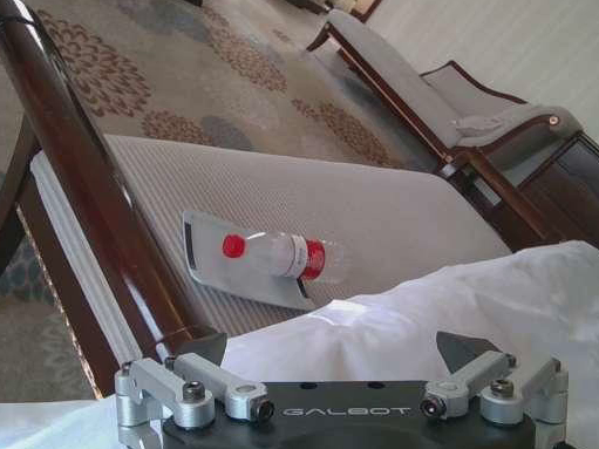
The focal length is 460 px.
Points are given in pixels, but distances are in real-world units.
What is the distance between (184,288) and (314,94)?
108.61 inches

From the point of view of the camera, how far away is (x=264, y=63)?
2818mm

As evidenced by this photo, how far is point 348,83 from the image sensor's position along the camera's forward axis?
370.8cm

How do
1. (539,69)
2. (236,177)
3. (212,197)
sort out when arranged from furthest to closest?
(539,69), (236,177), (212,197)

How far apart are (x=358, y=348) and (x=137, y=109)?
4.943 ft

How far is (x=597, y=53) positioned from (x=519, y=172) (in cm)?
93.1

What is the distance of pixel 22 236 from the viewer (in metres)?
0.741

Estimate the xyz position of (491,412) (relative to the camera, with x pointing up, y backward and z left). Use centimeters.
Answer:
(-5.1, -12.3, -5.2)

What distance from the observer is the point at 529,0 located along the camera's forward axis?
3378mm

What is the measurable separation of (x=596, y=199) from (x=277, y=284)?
2.782 meters

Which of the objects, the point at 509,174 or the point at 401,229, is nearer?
the point at 401,229

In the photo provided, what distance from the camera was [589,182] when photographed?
2768 millimetres

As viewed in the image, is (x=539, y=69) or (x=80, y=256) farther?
(x=539, y=69)

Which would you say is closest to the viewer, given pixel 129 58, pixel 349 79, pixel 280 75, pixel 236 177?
pixel 236 177

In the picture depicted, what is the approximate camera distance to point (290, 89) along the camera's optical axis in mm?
2778

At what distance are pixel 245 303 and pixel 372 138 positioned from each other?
260.8cm

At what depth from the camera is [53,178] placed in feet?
1.875

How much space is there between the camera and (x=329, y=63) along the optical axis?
3.805 meters

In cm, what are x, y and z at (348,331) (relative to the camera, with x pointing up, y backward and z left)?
(-8.5, -36.5, -3.9)

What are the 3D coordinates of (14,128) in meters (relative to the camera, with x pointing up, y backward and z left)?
(0.255, -1.239, 0.755)

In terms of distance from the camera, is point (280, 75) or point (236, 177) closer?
point (236, 177)

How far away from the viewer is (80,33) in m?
1.767

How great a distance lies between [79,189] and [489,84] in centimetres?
372.2
